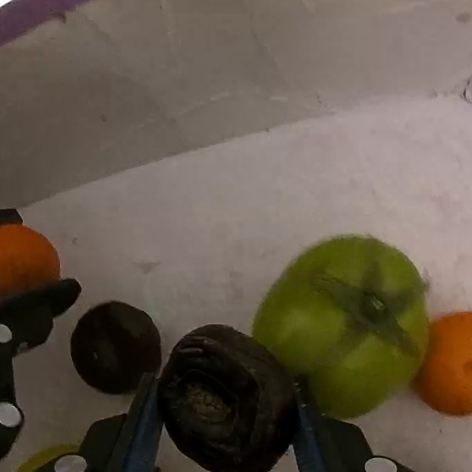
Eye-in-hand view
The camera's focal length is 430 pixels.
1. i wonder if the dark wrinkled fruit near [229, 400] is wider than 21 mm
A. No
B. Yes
B
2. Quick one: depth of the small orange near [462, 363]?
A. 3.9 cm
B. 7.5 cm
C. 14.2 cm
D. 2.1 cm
C
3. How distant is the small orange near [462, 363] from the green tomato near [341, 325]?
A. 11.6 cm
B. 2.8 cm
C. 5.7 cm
C
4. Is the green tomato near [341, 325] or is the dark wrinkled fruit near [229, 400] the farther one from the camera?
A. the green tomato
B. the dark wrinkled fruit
A
